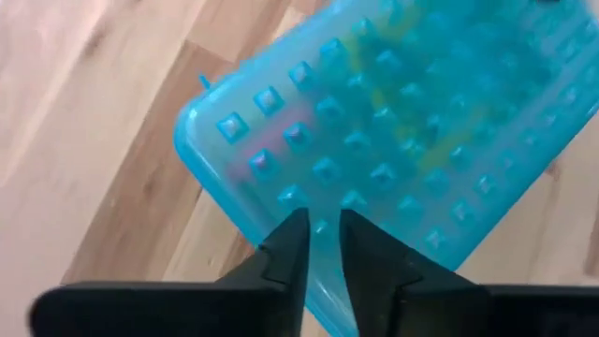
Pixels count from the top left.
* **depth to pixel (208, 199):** 7 in
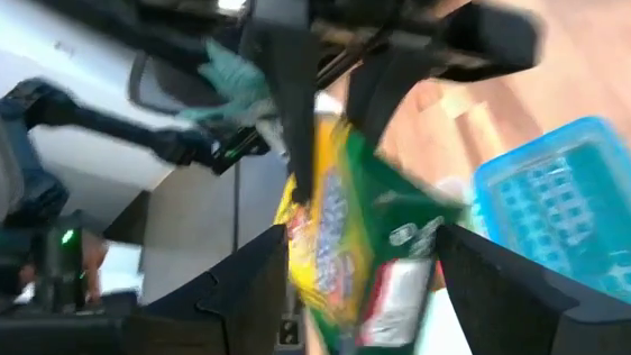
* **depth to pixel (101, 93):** 115 in
